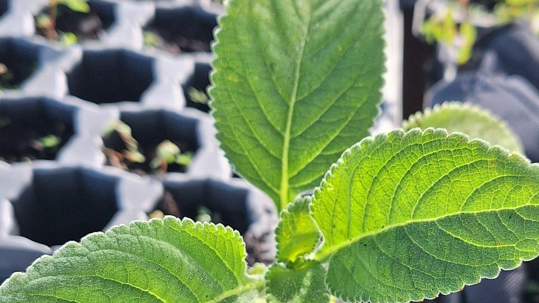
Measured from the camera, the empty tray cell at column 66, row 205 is 52.3 centimeters away.
